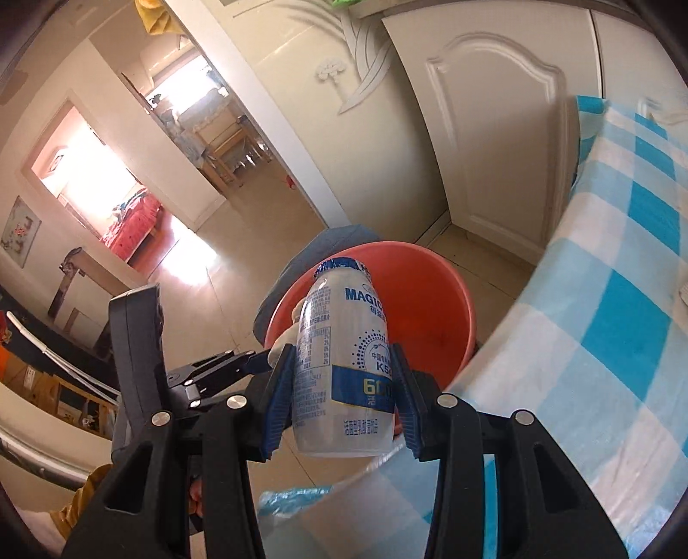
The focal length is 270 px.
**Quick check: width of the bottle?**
My estimate is 3.7 centimetres.

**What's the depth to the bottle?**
I'd say 8.6 centimetres.

